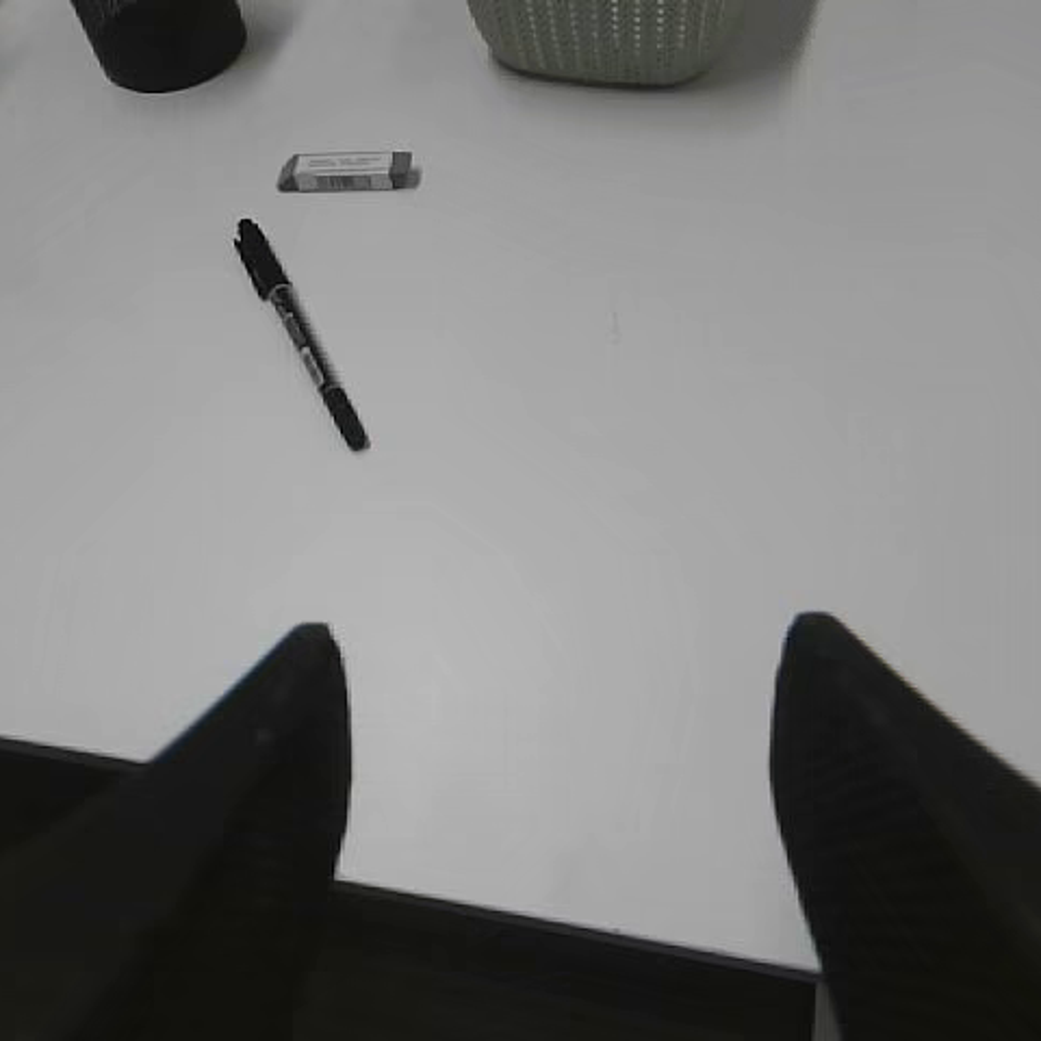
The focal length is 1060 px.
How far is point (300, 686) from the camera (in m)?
0.10
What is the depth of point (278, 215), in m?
0.49
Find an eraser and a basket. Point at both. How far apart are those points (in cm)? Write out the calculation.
Eraser: at (322, 172), depth ≈ 49.2 cm
Basket: at (593, 42), depth ≈ 50.1 cm
Gap across the image ≈ 14.0 cm
Depth gap = 50.1 - 49.2 = 0.9 cm
Total distance = √(gap across the image² + depth gap²) = √(14.0² + 0.9²) = 14.0 cm
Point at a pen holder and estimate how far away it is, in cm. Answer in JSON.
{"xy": [152, 44], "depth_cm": 52.6}
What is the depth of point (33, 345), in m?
0.45
